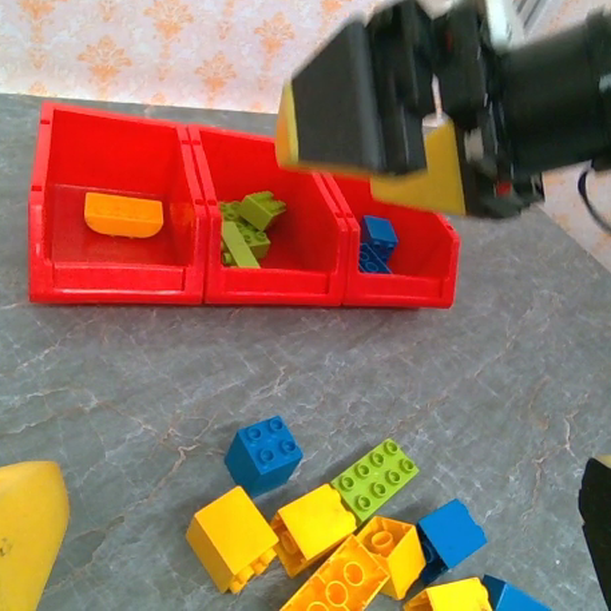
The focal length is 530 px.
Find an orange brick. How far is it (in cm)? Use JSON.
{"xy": [120, 215], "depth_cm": 44.6}
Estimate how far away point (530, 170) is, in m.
0.225
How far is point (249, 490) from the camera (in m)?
0.325
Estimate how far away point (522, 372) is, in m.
0.516
